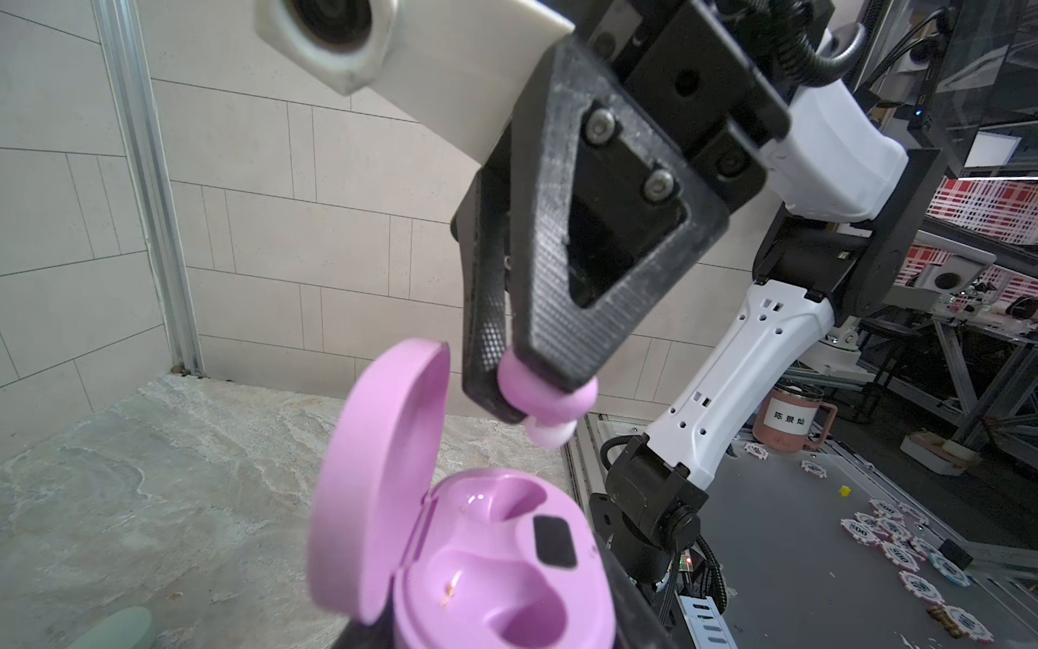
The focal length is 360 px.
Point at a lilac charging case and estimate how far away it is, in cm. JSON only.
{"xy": [466, 546], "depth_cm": 7.0}
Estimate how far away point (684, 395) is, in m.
0.373
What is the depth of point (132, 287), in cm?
58.6
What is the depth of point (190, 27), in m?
0.504
